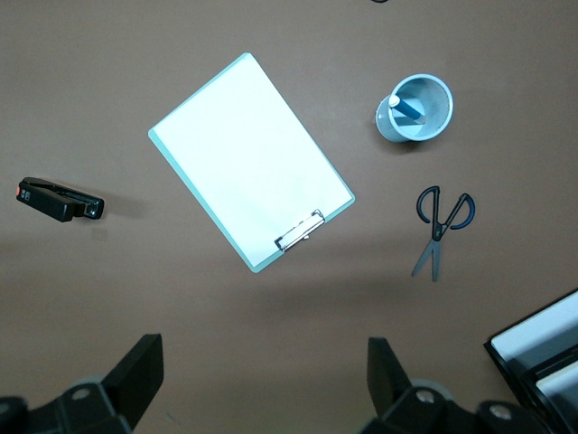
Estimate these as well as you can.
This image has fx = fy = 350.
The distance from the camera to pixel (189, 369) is 64.8 cm.
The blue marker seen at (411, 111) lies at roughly 53.0 cm from the camera.
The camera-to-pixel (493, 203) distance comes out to 58.8 cm.
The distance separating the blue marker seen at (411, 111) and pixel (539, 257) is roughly 34.0 cm.
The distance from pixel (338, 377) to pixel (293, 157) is 40.3 cm.
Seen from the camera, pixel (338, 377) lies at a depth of 63.6 cm.
